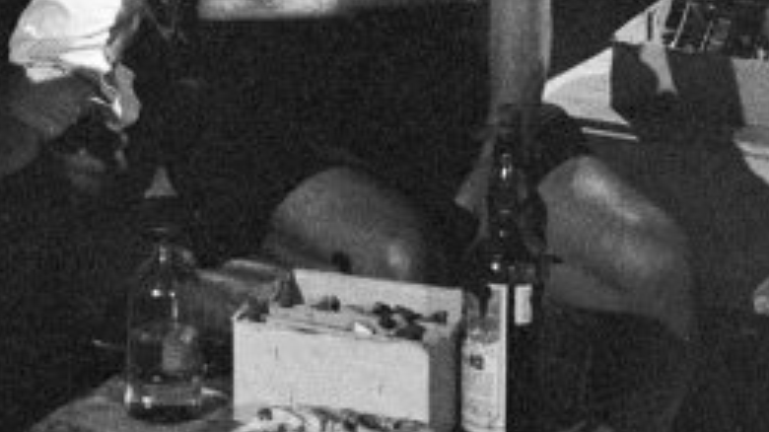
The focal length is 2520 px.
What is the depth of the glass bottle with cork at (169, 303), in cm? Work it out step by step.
Edges: (165, 189), (163, 421)
Real size ~ 34.7 cm
Apparent size = sqrt((165 - 163)**2 + (421 - 189)**2) = 232 px
Depth = focal length * real size / apparent size = 2520 * 34.7 / 232 = 376.9 cm
